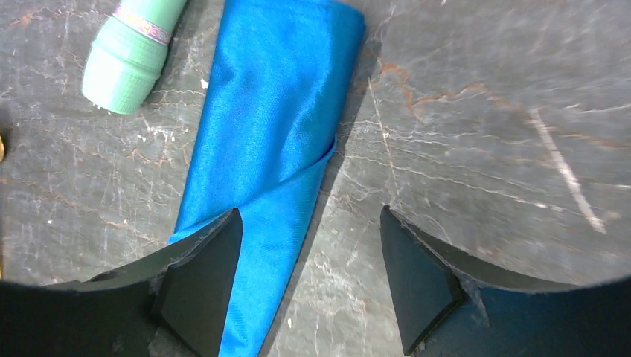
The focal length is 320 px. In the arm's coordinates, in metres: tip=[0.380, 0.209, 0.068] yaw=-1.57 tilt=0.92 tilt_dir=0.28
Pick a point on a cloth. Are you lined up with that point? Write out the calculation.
Cloth: at (288, 40)
Where the gripper would land if it went straight down: (343, 204)
Error right in the picture ≈ -0.021 m
Error up in the picture ≈ 0.093 m
Picture right, in the arm's axes = (cos(yaw), sin(yaw)) = (cos(-1.57), sin(-1.57)) = (0.001, -1.000)
Picture up, in the arm's axes = (-sin(yaw), cos(yaw)) = (1.000, 0.001)
Move = error right × picture right + error up × picture up = -0.021 × (0.001, -1.000) + 0.093 × (1.000, 0.001) = (0.093, 0.021) m
Target = tip + move = (0.380, 0.209) + (0.093, 0.021) = (0.473, 0.230) m
Length of the move = √(0.093² + 0.021²) = 0.095 m
Lined up (within 0.02 m)? 0.095 ≥ 0.02, so no
